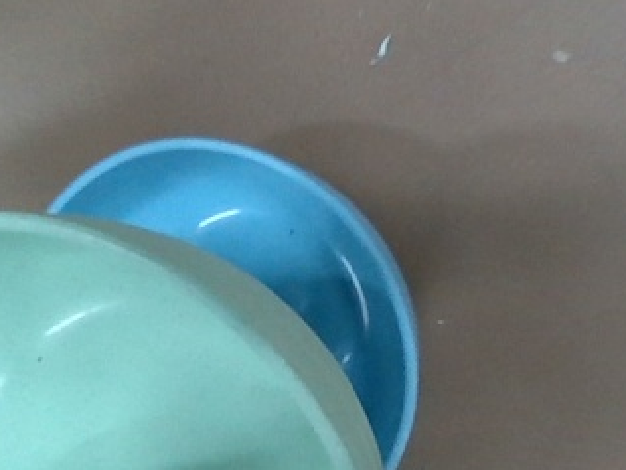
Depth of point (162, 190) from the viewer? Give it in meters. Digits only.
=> 0.243
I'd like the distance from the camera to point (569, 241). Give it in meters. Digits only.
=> 0.232
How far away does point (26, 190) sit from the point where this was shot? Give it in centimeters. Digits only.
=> 30.6
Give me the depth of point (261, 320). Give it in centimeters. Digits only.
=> 14.4
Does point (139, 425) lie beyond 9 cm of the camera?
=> Yes
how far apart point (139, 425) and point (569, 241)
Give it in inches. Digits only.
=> 5.3
